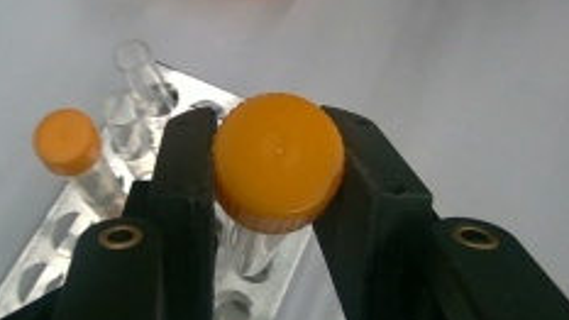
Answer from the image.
Which half, bottom or top, does the orange-capped tube seen at (67, 140) occupy after the frame is given a three-quarter turn clockwise?

Bottom.

If the camera were level and pointing due north, would the orange-capped tube seen at (67, 140) be toward the west or east?

West.

If a robot cleared objects in order of distance from the camera, nearest first, would the orange-capped tube seen at (67, 140) be cleared before the orange cap seen at (277, 140)?

No.

